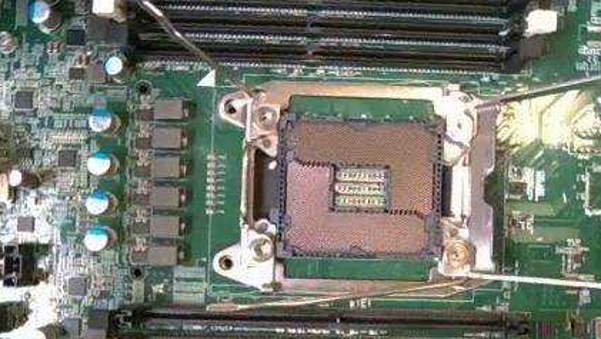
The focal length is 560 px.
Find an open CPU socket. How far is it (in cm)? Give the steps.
Pixel: (363, 188)
Edges: (244, 185), (480, 191)
Size in the image = sqrt((480 - 244)^2 + (191 - 185)^2) = 236 px
Physical size ≈ 8.4 cm
Distance = focal length * physical size / size in the image = 560 * 8.4 / 236 = 19.9 cm
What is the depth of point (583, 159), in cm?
20.7
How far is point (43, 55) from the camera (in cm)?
20.4
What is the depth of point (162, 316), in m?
0.199
